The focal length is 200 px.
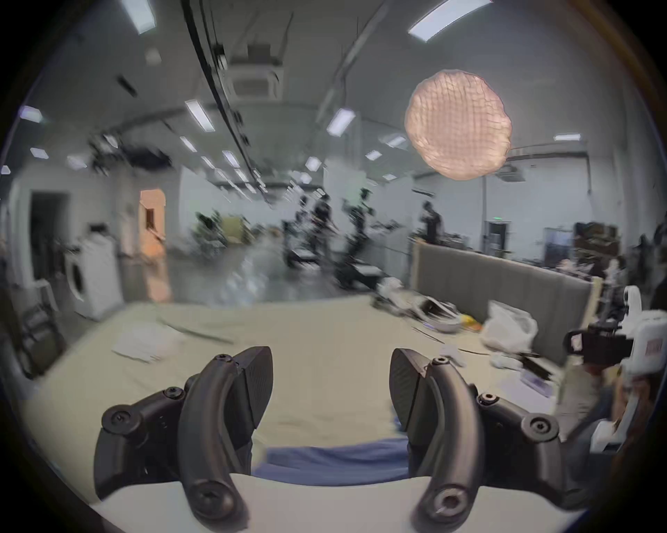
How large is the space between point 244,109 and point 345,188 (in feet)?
15.703

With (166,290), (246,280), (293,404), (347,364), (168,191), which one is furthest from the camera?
(168,191)

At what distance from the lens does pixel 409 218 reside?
2854 mm

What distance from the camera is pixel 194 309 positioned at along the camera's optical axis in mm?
877

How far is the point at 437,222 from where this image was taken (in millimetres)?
3942

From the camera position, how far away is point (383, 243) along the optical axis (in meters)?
3.794

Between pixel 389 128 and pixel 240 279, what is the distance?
7582 millimetres

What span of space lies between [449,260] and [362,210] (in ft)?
6.298

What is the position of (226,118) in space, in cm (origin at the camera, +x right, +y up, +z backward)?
(-263.1, 364.5, -344.7)

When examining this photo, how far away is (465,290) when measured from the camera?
92.9cm

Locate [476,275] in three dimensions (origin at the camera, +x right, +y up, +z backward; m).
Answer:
(0.750, -0.041, -0.860)

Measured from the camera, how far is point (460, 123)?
92.8cm

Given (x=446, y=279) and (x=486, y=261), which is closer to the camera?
(x=486, y=261)

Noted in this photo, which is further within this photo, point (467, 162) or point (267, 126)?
point (267, 126)

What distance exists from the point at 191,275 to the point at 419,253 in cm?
396.2

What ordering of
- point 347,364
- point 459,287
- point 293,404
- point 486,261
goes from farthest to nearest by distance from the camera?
point 459,287 > point 486,261 > point 347,364 > point 293,404

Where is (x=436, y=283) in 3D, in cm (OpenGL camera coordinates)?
(65.4, -10.3, -115.2)

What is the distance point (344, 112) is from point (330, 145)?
2.651 meters

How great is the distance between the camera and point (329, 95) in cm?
360.1

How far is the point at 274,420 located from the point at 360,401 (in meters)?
0.227

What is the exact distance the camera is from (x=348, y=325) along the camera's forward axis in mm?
877

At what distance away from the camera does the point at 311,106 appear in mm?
5154

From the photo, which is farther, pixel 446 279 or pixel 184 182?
pixel 184 182
